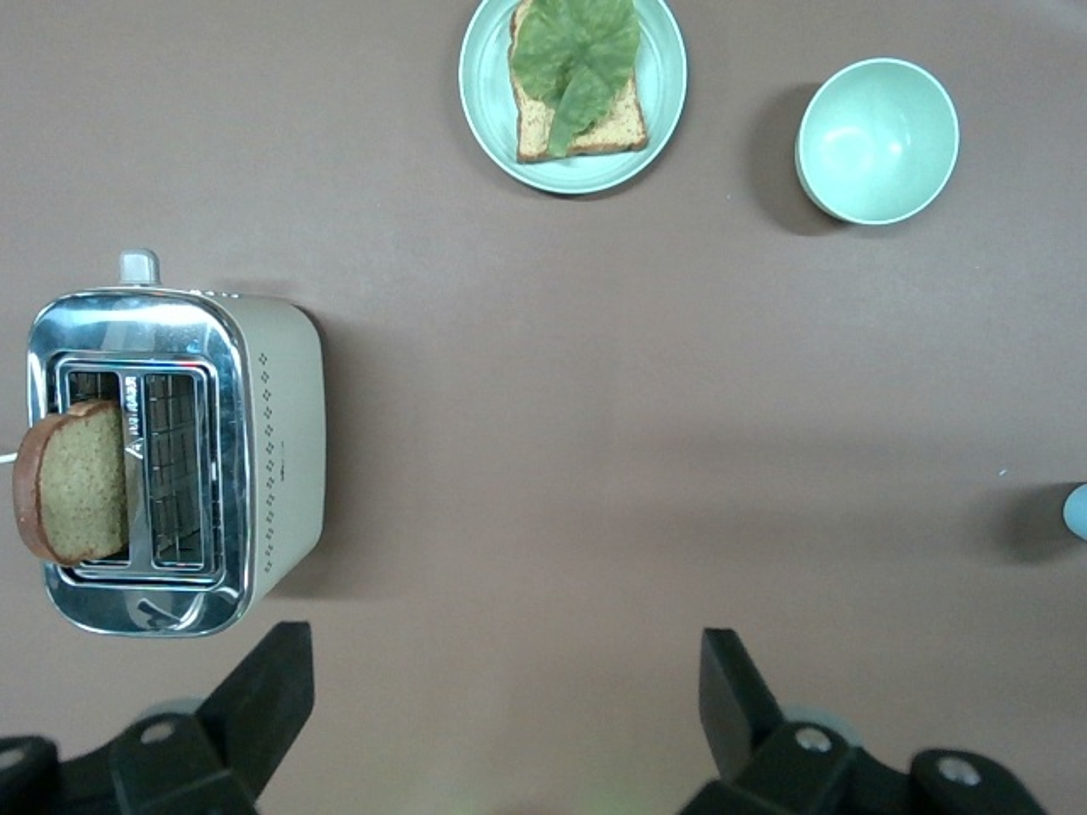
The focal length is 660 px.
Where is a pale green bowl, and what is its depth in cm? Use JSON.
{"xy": [877, 140], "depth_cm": 58.6}
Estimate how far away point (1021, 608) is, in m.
0.66
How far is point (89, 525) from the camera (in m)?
0.45
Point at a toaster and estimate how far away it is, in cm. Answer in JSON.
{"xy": [213, 374], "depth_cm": 44.7}
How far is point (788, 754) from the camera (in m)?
0.10
